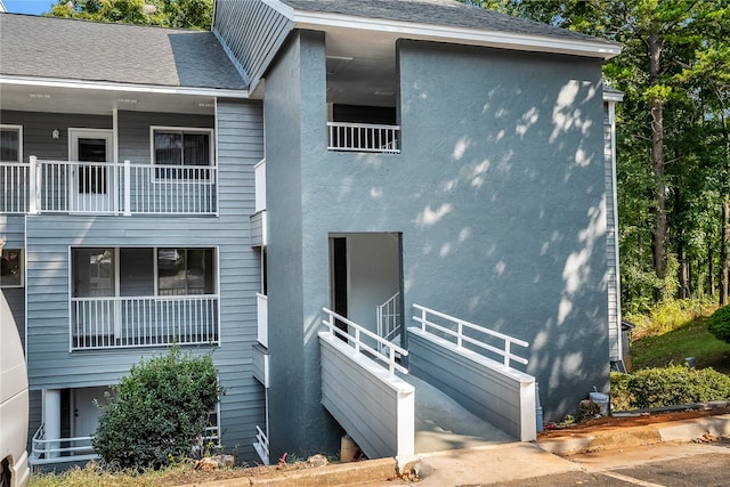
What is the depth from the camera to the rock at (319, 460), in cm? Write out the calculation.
Opposite edges: (306, 461), (327, 459)
Actual size parallel to the image plane ≈ 22.3 cm
Size in pixels = √((327 - 306)² + (461 - 459)²) = 21 px
Focal length ≈ 590 px
Depth = focal length · actual size / size in pixels = 590 · 22.3 / 21 = 626.5 cm
